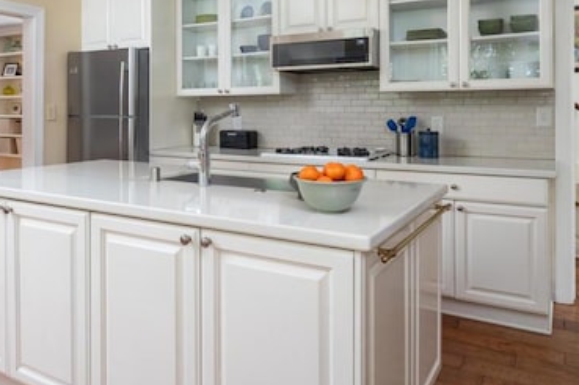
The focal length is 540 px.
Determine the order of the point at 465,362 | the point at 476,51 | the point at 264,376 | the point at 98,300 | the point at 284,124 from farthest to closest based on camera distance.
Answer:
the point at 284,124, the point at 476,51, the point at 465,362, the point at 98,300, the point at 264,376

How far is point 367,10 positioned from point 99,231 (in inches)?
101

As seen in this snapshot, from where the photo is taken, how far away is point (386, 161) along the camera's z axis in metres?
3.42

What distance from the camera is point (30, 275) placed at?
1956 millimetres

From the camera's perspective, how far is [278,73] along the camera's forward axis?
13.1ft

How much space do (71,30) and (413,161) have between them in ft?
9.75

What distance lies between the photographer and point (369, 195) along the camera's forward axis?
1.89 meters

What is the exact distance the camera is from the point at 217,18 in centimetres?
423

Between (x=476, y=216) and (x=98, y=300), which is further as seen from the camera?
(x=476, y=216)

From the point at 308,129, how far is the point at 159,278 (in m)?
2.76

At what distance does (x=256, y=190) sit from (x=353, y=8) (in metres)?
2.16

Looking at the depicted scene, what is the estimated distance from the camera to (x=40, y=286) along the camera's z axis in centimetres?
194

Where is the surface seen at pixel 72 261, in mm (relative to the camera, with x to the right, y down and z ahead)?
(-750, 238, 1840)

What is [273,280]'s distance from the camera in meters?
1.46

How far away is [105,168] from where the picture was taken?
2584mm

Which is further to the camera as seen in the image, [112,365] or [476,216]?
[476,216]

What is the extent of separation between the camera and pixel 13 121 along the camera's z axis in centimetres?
748

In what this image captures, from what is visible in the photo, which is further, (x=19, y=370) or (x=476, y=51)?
(x=476, y=51)

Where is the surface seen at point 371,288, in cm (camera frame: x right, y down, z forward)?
(20, 23, 140)

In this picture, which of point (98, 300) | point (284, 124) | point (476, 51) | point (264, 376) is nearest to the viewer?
point (264, 376)

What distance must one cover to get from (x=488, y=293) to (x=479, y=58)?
4.69 ft

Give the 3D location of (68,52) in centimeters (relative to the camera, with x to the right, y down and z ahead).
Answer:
(-185, -116, 430)

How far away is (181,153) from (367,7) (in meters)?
1.75
